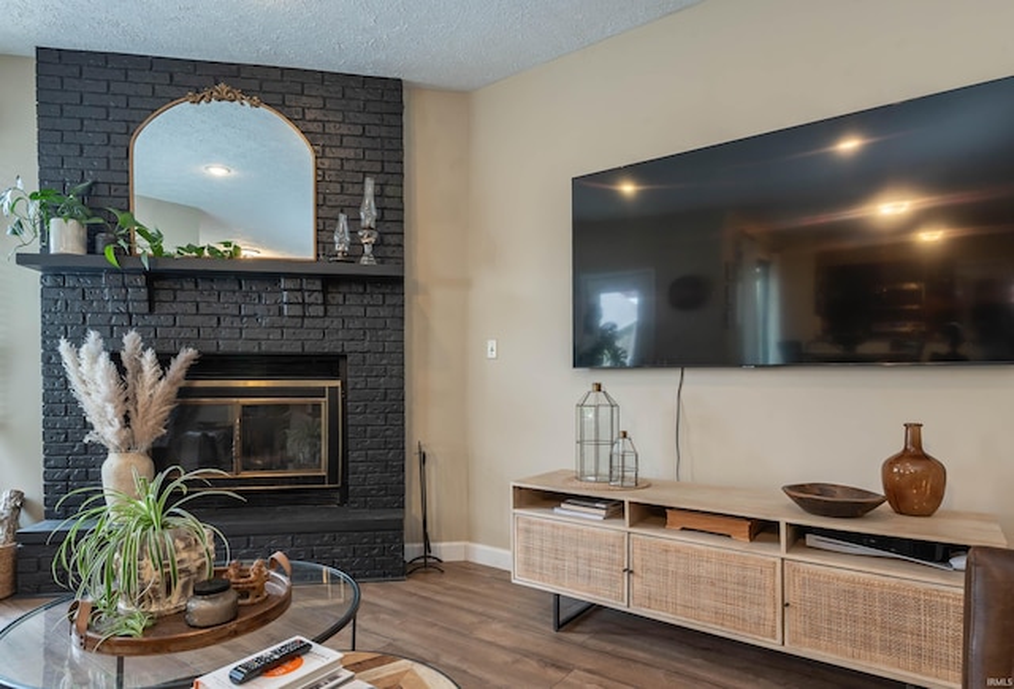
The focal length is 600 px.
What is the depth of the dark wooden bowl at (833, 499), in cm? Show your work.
Edges: (781, 489), (885, 501)
Actual size across the view ≈ 33.1 cm
Apparent size = √((885 - 781)² + (501 - 489)²) = 105 px
Distance from the camera = focal length · actual size / apparent size = 600 · 33.1 / 105 = 189.1 cm
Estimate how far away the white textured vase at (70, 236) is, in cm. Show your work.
Edges: (48, 236), (87, 236)
Actual size across the view ≈ 18.7 cm
Apparent size = 87 - 48 = 39 px
Distance from the camera = focal length · actual size / apparent size = 600 · 18.7 / 39 = 287.7 cm
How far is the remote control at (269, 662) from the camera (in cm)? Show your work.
Edges: (229, 679), (310, 642)
Actual size across the view ≈ 18.3 cm
Apparent size = √((310 - 229)² + (679 - 642)²) = 89 px
Distance from the camera = focal length · actual size / apparent size = 600 · 18.3 / 89 = 123.4 cm
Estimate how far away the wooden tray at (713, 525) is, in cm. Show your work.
Edges: (665, 519), (759, 530)
Actual size across the view ≈ 33.2 cm
Apparent size = √((759 - 665)² + (530 - 519)²) = 95 px
Distance from the camera = focal length · actual size / apparent size = 600 · 33.2 / 95 = 209.7 cm
